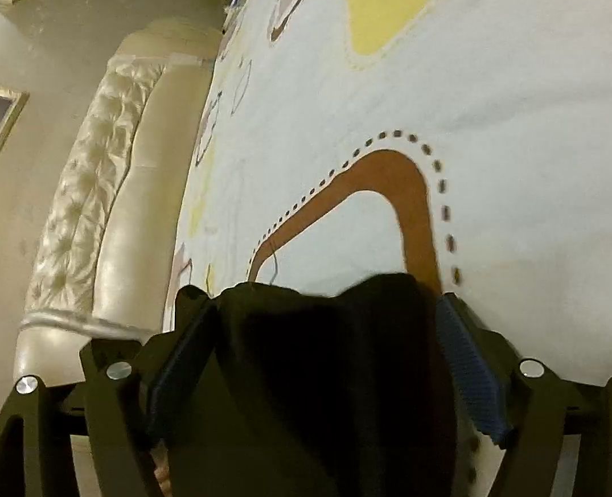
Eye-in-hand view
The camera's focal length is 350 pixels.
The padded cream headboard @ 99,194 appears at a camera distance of 1193 mm.
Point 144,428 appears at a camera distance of 67 mm.
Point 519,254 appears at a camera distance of 99 mm.
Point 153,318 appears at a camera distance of 1080 mm.
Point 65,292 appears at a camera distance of 1021 mm.
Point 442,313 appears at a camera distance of 110 mm.
